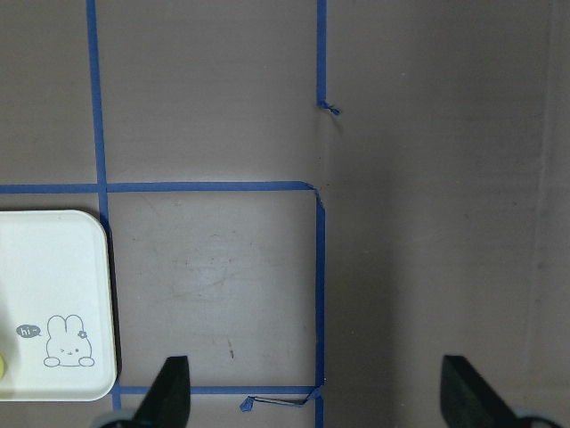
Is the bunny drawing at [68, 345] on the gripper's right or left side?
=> left
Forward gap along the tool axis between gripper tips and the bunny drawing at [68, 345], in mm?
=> 304
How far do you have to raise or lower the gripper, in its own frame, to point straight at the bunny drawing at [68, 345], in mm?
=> down: 128
